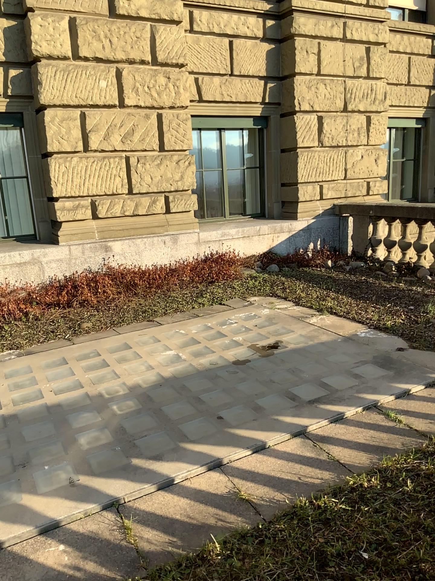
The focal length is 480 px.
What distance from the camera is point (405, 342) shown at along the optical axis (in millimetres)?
3506

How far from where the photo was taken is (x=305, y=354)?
3.38 metres

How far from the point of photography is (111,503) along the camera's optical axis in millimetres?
2016

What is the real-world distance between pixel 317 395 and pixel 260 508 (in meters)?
0.98

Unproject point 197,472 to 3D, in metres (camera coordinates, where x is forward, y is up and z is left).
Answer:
(2.19, -0.86, 0.09)

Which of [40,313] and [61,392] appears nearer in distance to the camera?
[61,392]

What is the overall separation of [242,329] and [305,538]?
2.29m

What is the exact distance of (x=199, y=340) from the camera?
150 inches

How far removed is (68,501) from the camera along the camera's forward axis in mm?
2031

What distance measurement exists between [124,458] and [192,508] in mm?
477

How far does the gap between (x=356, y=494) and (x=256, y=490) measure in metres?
0.41

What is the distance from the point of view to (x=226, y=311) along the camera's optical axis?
4516 millimetres

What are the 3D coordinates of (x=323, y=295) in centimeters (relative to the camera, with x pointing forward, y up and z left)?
(479, -11, -107)

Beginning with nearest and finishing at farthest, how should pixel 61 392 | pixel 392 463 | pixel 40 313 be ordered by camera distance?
pixel 392 463 < pixel 61 392 < pixel 40 313

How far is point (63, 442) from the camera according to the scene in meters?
2.48

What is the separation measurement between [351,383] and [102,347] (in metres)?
1.96

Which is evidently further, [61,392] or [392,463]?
[61,392]

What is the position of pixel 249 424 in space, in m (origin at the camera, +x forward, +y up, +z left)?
(2.56, -0.75, -0.17)

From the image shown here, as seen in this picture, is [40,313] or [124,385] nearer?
[124,385]

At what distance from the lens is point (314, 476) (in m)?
2.13

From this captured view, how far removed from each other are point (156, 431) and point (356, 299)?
2.72 m

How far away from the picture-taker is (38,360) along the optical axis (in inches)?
143

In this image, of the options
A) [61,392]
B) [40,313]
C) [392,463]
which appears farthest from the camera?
[40,313]
